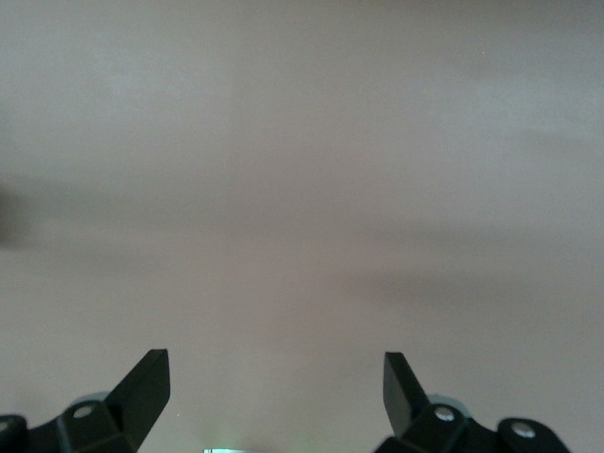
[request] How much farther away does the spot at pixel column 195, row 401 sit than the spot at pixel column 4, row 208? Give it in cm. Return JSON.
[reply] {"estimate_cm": 8.6}
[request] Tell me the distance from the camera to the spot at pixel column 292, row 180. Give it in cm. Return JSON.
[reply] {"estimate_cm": 55.8}
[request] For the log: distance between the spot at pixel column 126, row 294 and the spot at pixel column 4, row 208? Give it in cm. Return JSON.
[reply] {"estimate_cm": 22.7}
